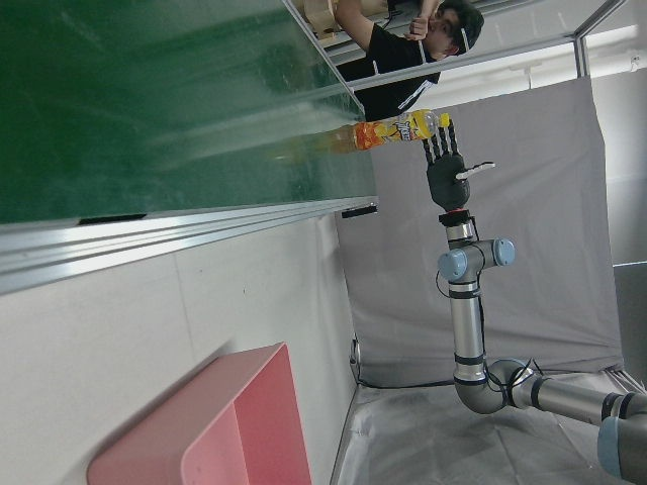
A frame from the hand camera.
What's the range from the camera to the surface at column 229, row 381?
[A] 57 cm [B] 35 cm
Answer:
A
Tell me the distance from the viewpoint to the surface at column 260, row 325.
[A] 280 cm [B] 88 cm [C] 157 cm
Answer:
B
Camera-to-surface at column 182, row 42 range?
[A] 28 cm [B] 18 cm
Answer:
A
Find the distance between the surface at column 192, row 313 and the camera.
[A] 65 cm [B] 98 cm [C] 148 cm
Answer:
A
